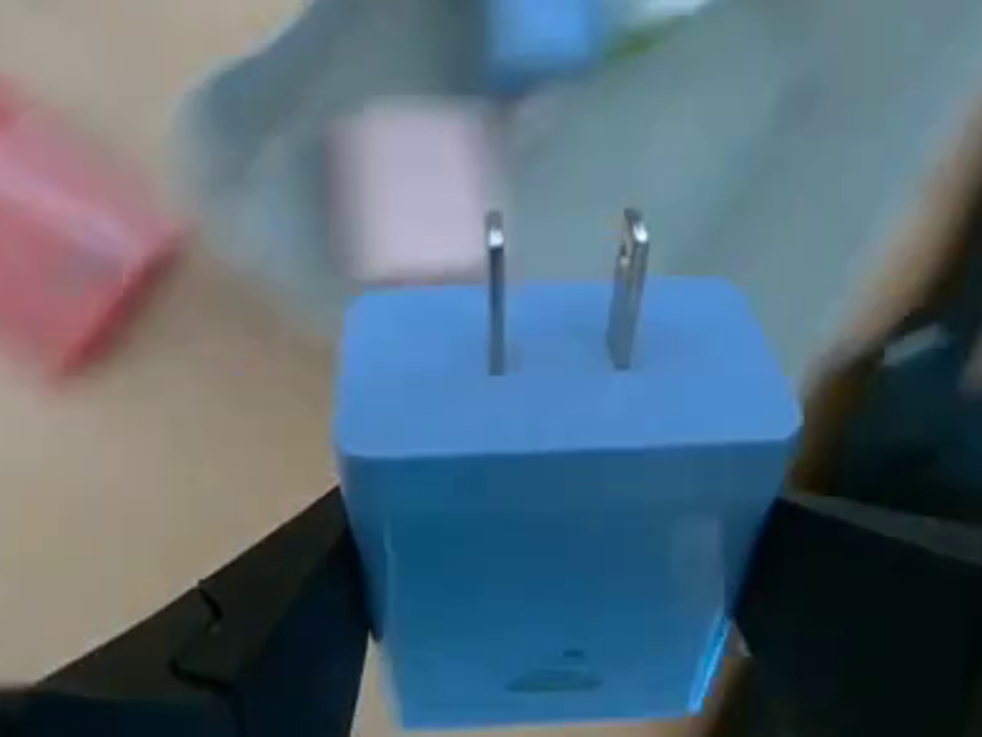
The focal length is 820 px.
**Question:** How wide is the blue plug adapter at pixel [559, 500] from the gripper's point of view?
**Answer:** 0.043 m.

**Question:** From the camera, how far is the blue plug adapter at pixel [559, 500]?
**Answer:** 0.080 m.

**Question:** Depth-wise, which is further back, the grey tray at pixel [286, 86] or the red block at pixel [11, 224]?
**Answer:** The grey tray.

